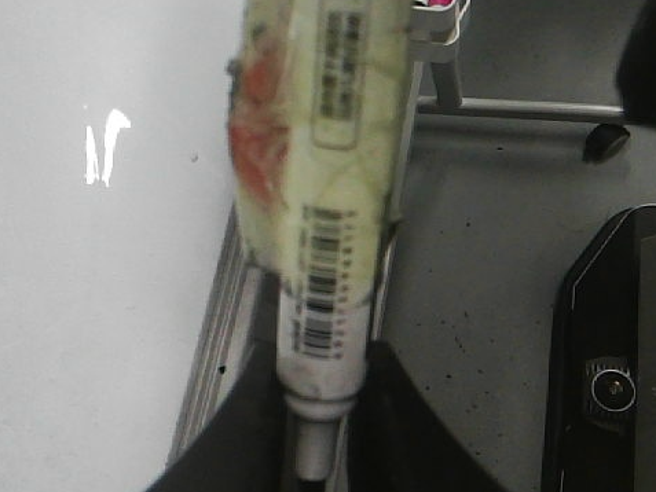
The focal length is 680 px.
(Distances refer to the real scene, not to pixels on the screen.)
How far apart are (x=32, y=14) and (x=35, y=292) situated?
0.306 ft

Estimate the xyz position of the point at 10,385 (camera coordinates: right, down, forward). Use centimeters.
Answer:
(-9.8, 4.3, 21.3)

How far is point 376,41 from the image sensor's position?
0.08 metres

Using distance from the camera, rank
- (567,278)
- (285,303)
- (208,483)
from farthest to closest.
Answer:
1. (567,278)
2. (285,303)
3. (208,483)

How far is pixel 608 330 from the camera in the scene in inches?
36.04

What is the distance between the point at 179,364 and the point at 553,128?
0.96 metres

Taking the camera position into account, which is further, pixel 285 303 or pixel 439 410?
pixel 439 410

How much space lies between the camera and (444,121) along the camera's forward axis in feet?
3.62

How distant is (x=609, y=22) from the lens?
42.88 inches

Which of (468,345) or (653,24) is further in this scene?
(468,345)

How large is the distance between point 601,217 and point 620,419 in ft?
0.97

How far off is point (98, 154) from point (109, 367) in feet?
0.24

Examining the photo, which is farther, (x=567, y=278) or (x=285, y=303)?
(x=567, y=278)

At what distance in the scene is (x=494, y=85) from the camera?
1.09m

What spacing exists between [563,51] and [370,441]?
3.666ft

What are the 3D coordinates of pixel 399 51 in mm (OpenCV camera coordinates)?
(9, -24, 84)

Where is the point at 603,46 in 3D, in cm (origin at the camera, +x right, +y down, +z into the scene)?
(44.1, -32.1, 108.0)

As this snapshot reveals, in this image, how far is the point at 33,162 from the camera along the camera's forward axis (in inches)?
8.72

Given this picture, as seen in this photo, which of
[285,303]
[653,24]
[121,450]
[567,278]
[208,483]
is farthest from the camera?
[567,278]

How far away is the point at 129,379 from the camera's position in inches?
9.05

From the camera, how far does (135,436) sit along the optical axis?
22.9cm

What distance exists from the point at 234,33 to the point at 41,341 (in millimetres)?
135

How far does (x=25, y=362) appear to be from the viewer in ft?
0.71
